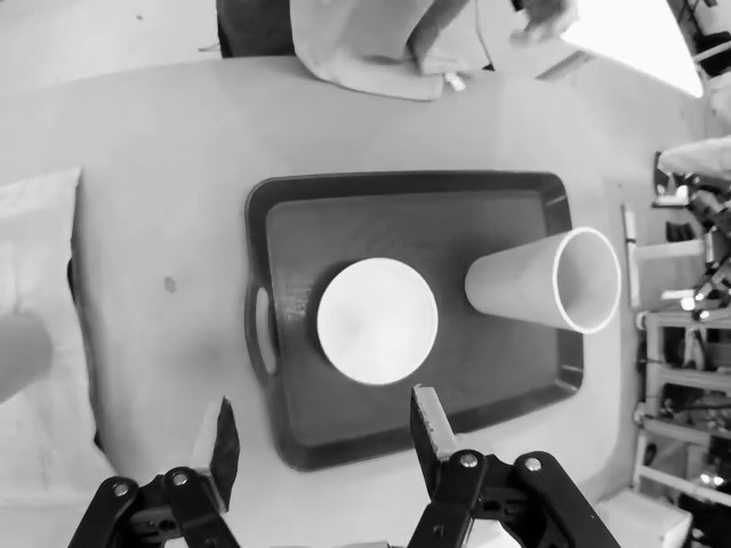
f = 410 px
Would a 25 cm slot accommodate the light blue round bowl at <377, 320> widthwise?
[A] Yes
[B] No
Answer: A
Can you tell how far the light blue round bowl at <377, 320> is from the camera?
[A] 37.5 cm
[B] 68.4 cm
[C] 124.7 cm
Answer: A
